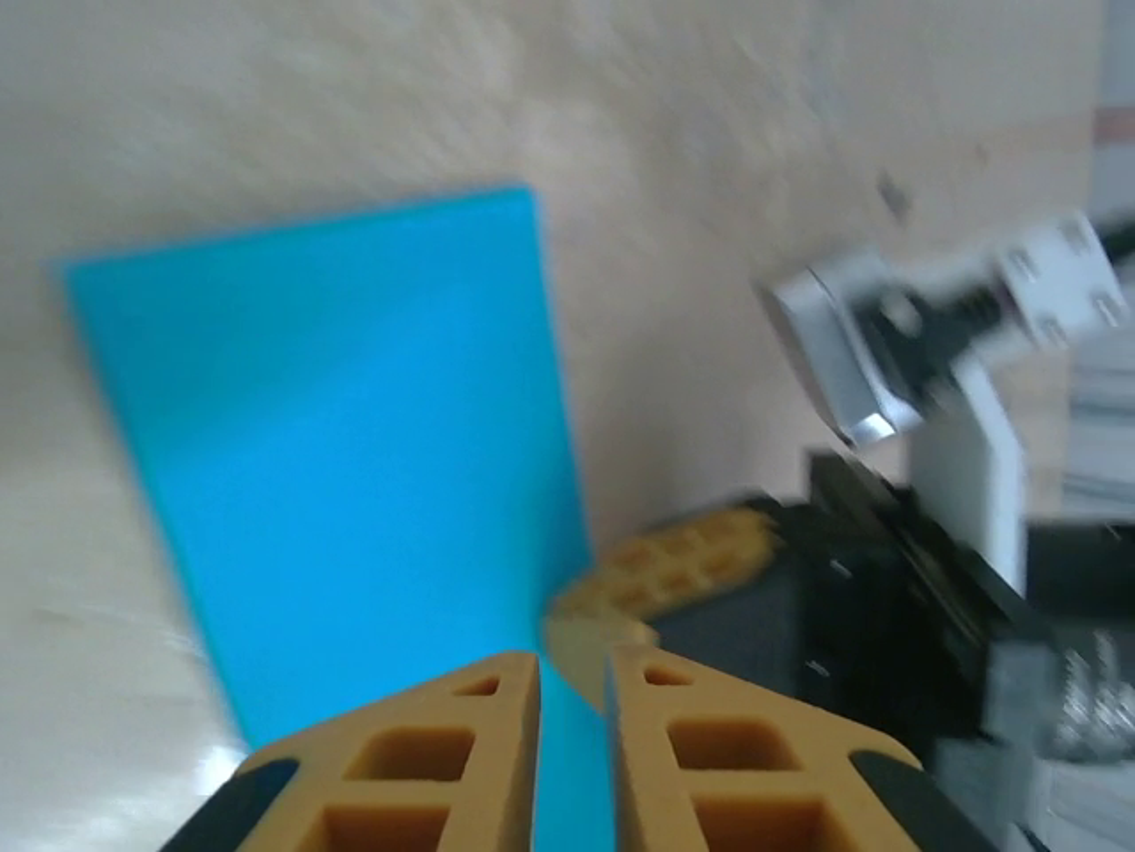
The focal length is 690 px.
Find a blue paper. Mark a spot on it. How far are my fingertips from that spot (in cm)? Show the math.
Where the fingertips would meet: at (566, 674), depth ~ 9.4 cm
Blue paper: at (332, 391), depth ~ 14.0 cm
Forward = object depth - fingertip depth = 14.0 - 9.4 = 4.6 cm
Right of the fingertips ~ -4.7 cm
Down from the fingertips ~ -4.0 cm
Total distance = sqrt(forward**2 + right**2 + down**2) = sqrt(4.6**2 + (-4.7)**2 + (-4.0)**2) = 7.7 cm
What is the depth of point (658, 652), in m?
0.086
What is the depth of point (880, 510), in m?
0.175
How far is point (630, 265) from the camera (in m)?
0.192
